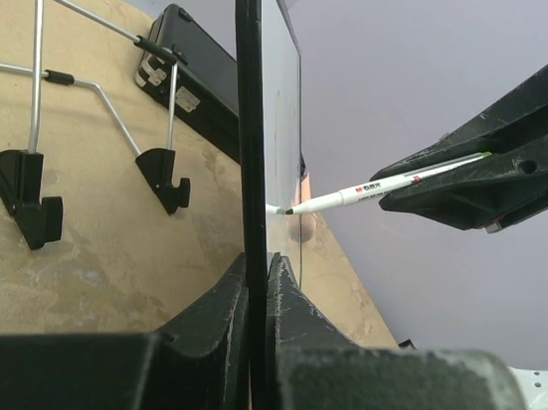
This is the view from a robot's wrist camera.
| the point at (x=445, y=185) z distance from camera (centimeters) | 21.6 |
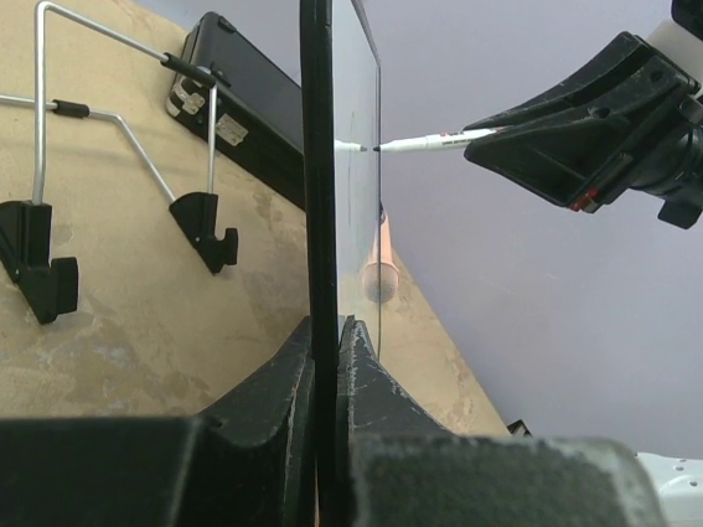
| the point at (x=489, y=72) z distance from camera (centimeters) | 72.7 |
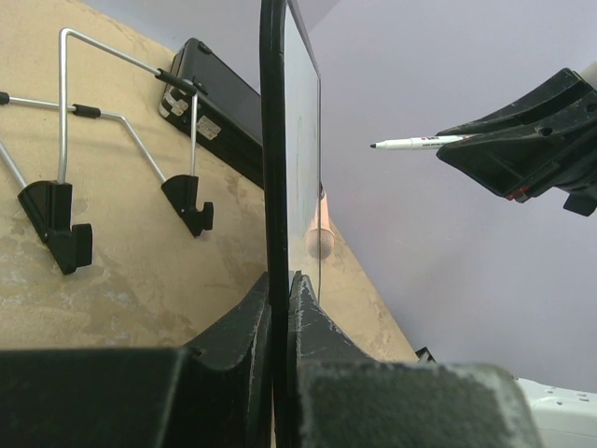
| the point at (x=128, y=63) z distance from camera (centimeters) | 50.6 |
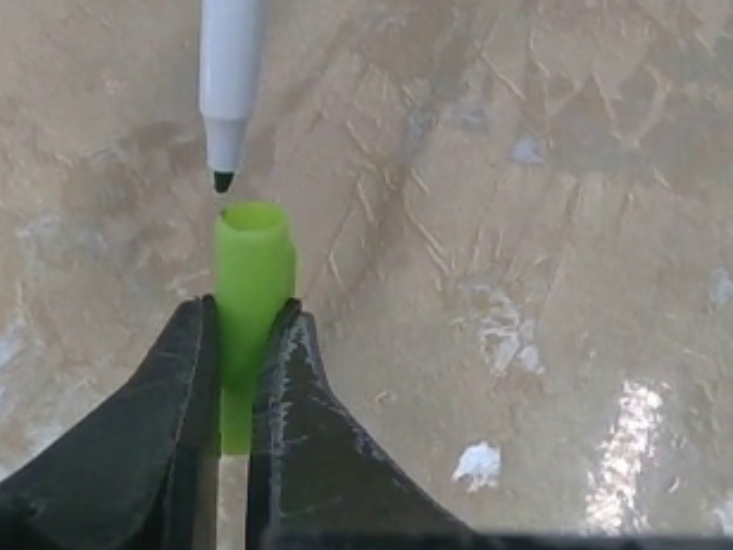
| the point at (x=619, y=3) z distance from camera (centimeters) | 24.7 |
